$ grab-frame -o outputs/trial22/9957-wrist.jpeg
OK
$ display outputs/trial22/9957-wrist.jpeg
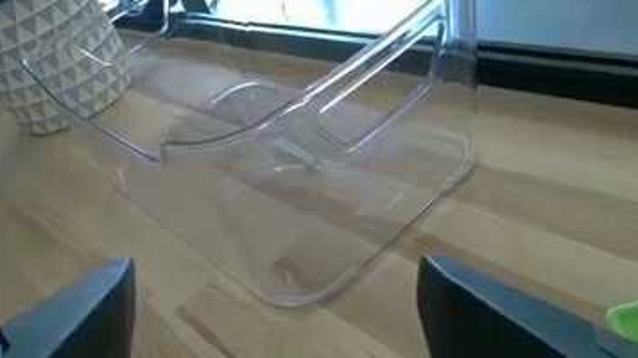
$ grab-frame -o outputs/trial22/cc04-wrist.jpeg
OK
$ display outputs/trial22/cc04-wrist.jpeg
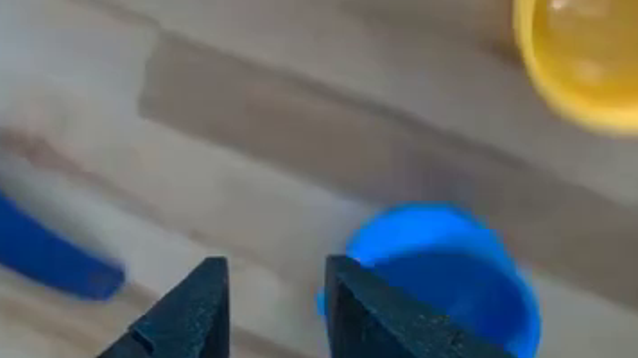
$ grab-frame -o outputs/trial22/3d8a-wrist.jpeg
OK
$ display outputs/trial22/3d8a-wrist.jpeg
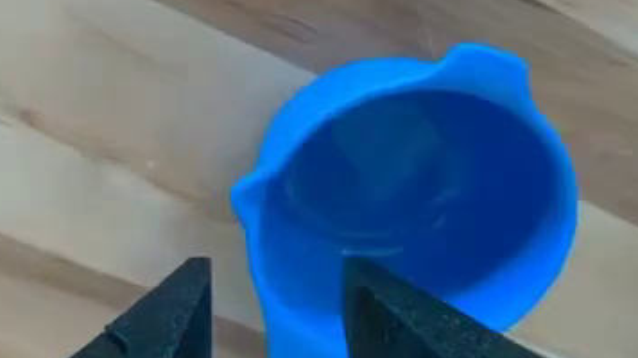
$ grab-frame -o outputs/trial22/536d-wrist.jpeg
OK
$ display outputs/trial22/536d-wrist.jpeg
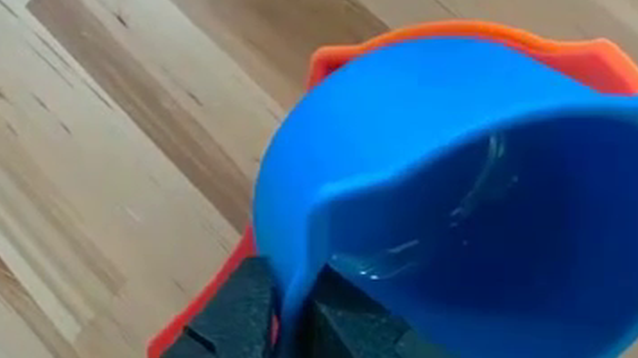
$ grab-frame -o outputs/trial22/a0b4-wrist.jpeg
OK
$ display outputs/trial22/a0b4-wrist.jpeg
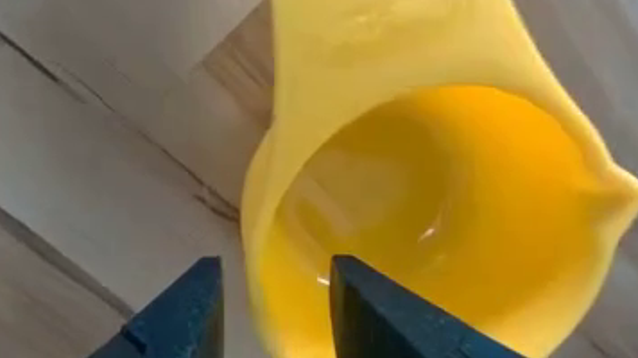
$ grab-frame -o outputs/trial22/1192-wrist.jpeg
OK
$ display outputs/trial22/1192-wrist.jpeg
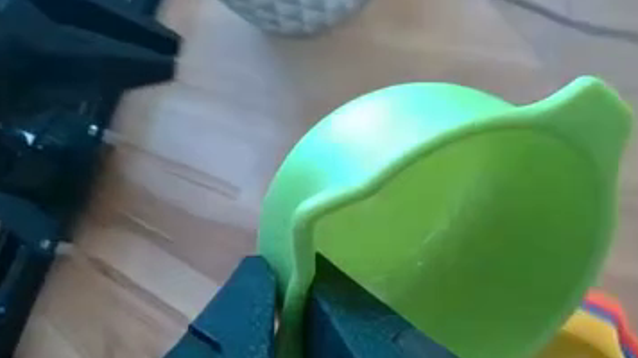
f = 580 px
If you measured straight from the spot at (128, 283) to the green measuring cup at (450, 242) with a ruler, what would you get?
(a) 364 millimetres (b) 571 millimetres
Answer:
(a)
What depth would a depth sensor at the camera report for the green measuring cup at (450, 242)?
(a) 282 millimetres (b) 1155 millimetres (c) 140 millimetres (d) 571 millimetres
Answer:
(c)
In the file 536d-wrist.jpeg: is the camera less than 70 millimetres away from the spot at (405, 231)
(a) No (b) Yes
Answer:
(a)
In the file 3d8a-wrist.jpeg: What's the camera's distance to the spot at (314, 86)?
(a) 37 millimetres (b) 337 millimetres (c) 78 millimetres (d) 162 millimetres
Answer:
(d)
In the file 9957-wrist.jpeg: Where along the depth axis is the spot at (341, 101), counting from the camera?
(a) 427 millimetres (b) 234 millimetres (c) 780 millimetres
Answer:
(b)
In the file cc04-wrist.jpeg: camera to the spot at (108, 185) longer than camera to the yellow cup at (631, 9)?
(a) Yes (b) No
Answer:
(a)
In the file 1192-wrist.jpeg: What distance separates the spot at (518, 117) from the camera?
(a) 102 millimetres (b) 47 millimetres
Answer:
(a)
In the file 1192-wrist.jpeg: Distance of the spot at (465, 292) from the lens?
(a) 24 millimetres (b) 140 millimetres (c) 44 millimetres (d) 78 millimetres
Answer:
(b)
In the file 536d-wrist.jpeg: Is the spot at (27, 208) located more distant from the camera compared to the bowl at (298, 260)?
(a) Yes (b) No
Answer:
(a)
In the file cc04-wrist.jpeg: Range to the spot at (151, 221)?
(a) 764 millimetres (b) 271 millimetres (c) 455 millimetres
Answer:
(b)
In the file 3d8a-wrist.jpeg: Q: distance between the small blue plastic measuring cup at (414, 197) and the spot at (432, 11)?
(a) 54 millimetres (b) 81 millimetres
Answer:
(a)
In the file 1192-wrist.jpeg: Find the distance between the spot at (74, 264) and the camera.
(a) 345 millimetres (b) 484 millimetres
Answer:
(b)
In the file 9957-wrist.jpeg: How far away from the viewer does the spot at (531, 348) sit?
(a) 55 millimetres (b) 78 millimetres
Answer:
(b)
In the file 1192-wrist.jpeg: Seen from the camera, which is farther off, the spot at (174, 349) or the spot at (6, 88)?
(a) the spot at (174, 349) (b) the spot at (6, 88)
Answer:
(b)
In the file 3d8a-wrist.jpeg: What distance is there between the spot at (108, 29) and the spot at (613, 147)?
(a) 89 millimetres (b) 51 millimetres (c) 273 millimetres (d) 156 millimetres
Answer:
(d)
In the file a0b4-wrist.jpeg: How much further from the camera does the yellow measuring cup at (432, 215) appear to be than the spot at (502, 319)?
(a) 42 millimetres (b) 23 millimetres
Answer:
(b)
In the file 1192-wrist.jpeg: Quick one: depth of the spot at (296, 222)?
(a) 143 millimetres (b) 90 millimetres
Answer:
(b)
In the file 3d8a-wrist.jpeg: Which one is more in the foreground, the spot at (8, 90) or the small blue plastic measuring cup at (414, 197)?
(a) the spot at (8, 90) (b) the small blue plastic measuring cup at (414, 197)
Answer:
(a)
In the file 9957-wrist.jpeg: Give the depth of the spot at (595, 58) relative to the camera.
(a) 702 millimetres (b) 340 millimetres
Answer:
(b)
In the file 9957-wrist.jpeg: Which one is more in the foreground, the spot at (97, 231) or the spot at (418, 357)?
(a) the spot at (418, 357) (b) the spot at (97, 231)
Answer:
(a)
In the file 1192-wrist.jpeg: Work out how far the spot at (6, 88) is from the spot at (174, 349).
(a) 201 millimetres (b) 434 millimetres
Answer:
(a)
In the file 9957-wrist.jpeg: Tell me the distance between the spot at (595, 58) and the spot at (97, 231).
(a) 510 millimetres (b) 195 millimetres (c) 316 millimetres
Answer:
(c)
